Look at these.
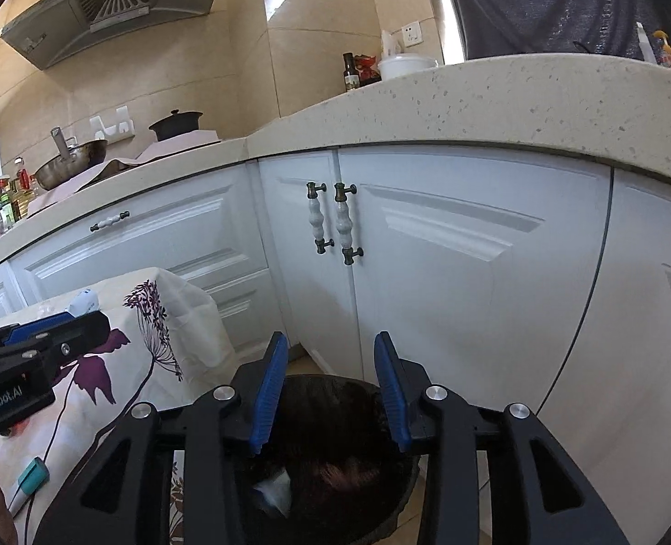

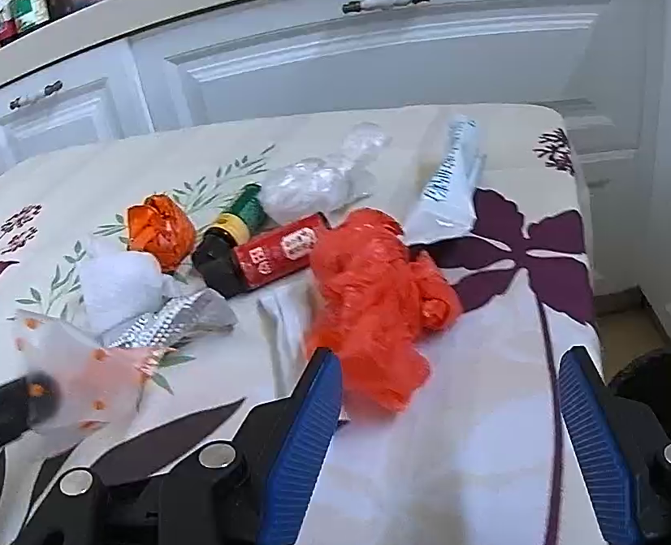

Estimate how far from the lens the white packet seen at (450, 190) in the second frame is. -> 24.3 centimetres.
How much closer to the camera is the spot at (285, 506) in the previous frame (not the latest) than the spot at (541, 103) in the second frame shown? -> 37.5 centimetres.
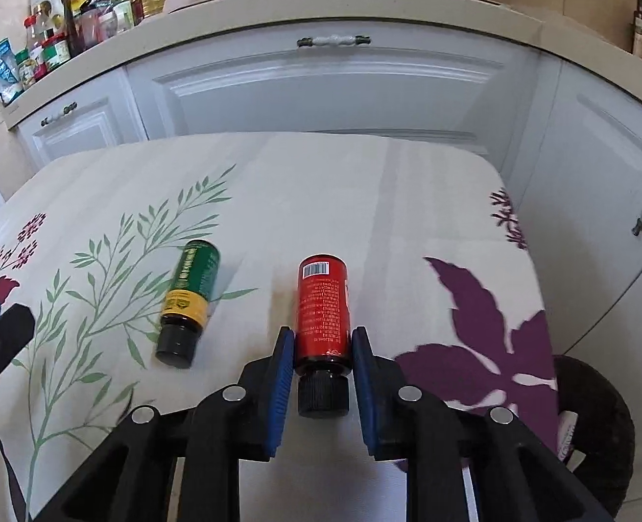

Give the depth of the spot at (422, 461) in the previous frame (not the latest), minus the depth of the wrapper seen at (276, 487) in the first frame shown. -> -16.1 centimetres.
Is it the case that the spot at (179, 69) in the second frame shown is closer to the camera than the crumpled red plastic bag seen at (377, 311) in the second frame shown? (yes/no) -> No.
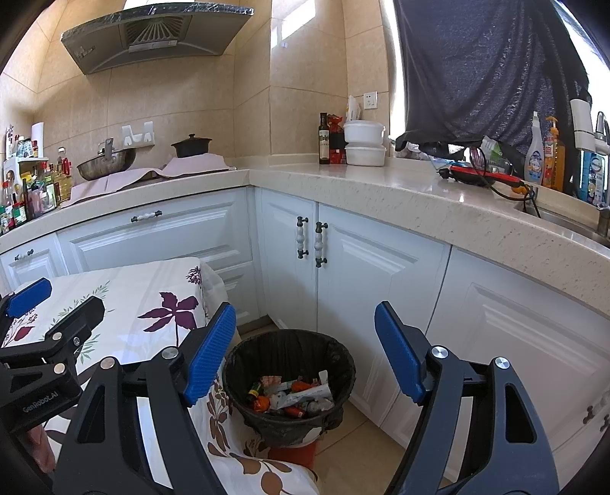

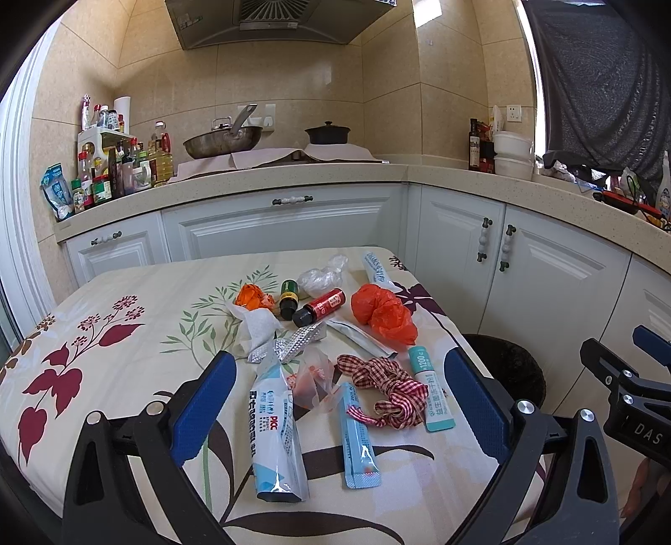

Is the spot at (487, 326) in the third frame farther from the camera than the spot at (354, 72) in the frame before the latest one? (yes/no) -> No.
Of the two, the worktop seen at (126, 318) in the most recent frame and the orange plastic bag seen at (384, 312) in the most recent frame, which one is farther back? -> The worktop.
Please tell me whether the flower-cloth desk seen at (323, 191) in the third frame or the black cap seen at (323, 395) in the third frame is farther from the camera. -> The flower-cloth desk.
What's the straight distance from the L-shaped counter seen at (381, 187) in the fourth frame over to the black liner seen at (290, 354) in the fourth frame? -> 44.7 centimetres.
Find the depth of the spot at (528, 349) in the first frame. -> 20.6 centimetres.
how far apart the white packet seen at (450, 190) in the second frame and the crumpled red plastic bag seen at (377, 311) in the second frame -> 10.7 centimetres.
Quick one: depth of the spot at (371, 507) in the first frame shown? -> 27.8 centimetres.
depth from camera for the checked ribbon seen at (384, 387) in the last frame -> 18.8 centimetres.
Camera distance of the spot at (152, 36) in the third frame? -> 34.4 centimetres.
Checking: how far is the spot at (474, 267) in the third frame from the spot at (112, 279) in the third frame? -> 23.6 centimetres.
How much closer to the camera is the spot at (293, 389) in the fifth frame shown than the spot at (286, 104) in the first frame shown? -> 53.9 centimetres.
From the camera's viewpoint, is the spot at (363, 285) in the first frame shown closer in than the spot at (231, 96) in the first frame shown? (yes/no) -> Yes.
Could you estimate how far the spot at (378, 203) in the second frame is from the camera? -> 30.3 centimetres.
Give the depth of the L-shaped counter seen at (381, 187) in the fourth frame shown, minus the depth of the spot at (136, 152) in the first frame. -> -53.6 centimetres.
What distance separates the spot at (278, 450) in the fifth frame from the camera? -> 13.0 centimetres.
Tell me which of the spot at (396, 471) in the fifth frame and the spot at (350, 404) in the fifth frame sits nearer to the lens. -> The spot at (396, 471) in the fifth frame.
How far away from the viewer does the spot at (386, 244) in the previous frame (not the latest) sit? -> 41.7 centimetres.
